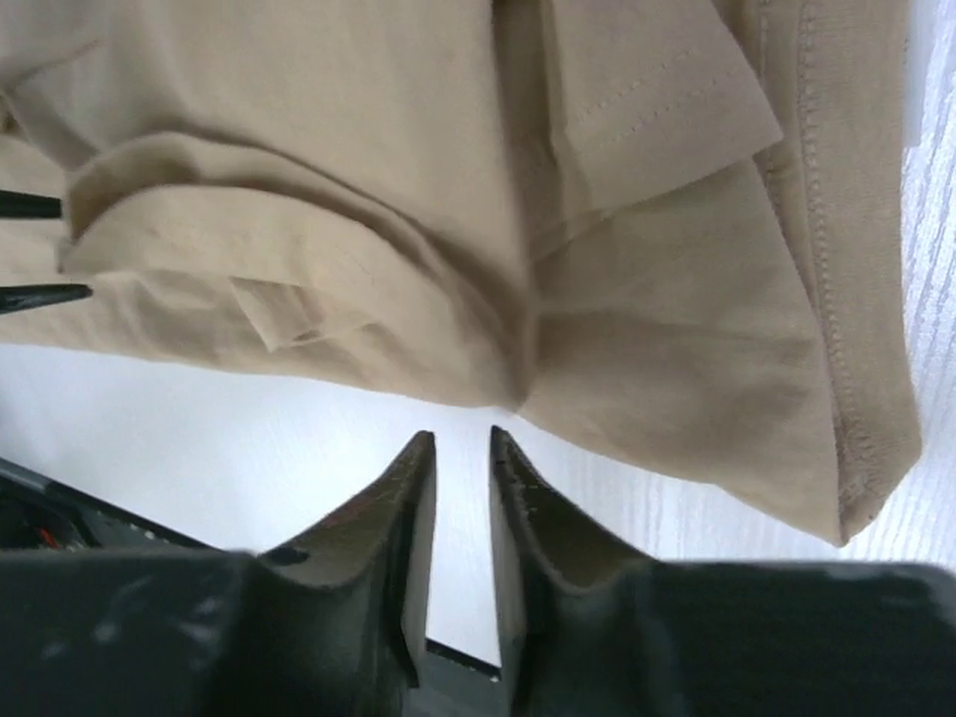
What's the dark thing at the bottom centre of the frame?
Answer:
It's a gripper with two dark fingers pointing up into the view.
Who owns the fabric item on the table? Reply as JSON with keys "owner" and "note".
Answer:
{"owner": null, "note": "can't tell from the photo"}
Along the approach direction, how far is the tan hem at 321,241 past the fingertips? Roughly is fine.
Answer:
Approximately 5 cm.
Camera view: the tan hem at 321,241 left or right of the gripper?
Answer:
Left.
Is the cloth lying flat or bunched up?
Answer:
It's bunched up, with folds and overlapping layers.
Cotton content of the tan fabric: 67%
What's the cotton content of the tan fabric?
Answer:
67%
